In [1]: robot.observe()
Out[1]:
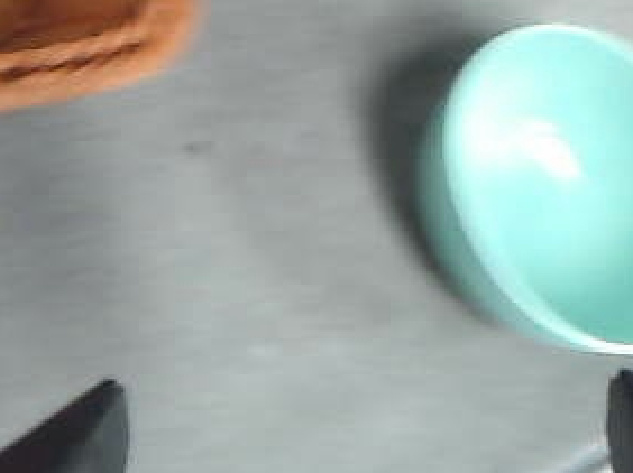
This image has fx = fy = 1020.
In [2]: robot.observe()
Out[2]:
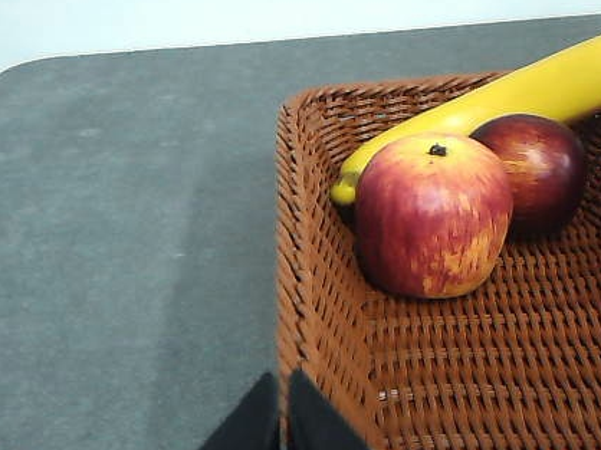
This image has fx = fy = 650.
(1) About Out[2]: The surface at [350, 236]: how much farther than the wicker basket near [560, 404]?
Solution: 8.6 cm, approximately.
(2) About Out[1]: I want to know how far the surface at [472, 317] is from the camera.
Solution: That's 37.9 cm.
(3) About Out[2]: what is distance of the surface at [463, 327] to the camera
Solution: Maybe 29.3 cm.
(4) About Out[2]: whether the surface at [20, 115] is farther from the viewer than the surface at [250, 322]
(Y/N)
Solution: Y
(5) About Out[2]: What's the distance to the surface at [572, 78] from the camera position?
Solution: I'd say 34.7 cm.
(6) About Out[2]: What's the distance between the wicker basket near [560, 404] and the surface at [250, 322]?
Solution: roughly 13.9 cm
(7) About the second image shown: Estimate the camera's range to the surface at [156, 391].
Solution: The camera is 27.9 cm from the surface at [156, 391].
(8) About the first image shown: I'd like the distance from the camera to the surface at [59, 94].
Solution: Roughly 27.7 cm.
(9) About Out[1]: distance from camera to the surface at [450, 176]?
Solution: Somewhere near 33.9 cm.
